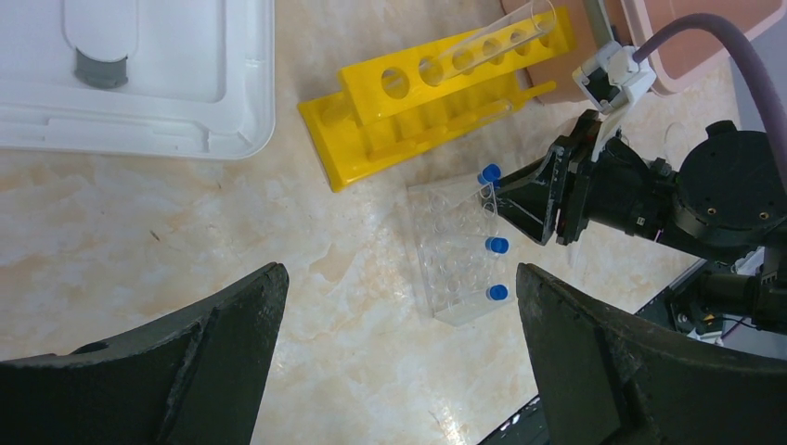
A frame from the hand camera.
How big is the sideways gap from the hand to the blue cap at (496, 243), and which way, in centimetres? right: 7.7 centimetres
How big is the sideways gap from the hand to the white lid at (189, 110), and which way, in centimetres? left: 15.0 centimetres
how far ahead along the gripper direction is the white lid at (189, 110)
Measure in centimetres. roughly 16.1 centimetres
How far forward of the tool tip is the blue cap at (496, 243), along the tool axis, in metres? roughly 0.115 metres
